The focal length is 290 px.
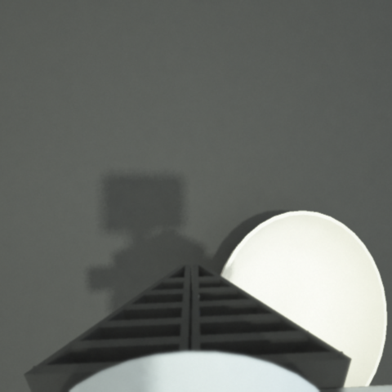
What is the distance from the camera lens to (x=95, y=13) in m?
0.26

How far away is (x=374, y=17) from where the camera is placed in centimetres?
37.6

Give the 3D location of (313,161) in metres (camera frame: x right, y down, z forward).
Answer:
(0.130, -0.037, 0.314)

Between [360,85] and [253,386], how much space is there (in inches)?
15.67

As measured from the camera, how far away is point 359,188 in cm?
32.8

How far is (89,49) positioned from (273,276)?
266mm

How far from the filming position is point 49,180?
0.23m

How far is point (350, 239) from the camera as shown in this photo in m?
0.26

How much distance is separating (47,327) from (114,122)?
17.1 cm

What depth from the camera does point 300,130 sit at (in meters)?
0.31

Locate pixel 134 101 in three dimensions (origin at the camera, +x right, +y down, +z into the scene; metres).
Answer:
(-0.055, -0.085, 0.261)

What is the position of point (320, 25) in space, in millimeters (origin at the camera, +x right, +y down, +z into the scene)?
(150, -204, 344)

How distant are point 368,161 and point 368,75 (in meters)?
0.11

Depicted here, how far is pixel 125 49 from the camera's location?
0.27 metres

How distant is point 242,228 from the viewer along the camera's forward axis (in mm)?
277

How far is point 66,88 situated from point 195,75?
118 mm

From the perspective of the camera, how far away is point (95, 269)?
233 millimetres

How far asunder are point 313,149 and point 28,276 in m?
0.29
